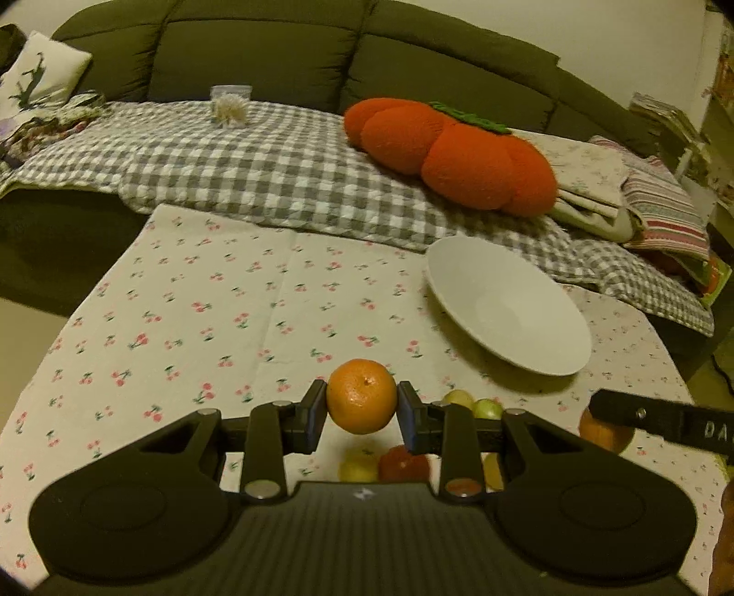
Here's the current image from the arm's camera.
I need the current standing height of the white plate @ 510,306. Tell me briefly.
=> I'd say 1.5 inches.
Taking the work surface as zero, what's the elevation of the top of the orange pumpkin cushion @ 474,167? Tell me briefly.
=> It reaches 6.2 inches.
